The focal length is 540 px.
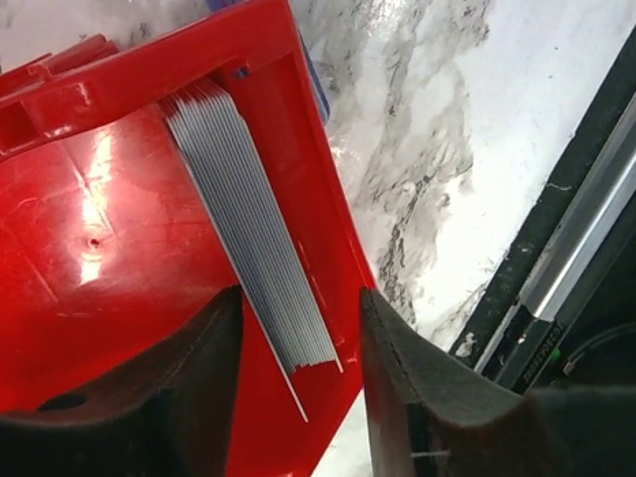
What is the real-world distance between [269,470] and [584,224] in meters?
0.162

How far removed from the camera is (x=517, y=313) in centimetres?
24.4

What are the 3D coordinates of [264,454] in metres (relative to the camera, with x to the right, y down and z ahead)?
(-0.015, 0.061, 0.153)

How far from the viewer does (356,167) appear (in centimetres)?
19.2

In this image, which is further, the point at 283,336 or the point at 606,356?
the point at 606,356

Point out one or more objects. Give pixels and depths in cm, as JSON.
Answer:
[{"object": "red bin", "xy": [47, 271], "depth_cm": 18.0}, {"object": "credit cards", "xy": [254, 223], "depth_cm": 13.2}]

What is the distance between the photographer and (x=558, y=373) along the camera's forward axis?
239 millimetres

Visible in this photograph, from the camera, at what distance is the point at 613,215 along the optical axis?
0.724 ft

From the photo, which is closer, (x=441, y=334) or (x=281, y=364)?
(x=281, y=364)

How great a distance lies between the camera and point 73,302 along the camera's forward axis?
185mm

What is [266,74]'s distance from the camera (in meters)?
0.119

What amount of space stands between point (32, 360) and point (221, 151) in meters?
0.124

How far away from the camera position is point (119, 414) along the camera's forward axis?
65 millimetres

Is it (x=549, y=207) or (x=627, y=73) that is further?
(x=549, y=207)

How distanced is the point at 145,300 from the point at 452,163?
0.121m

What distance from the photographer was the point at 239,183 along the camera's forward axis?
12.7 centimetres

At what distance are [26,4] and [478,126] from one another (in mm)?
150

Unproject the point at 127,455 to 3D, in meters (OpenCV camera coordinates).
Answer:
(-0.022, 0.025, 0.061)
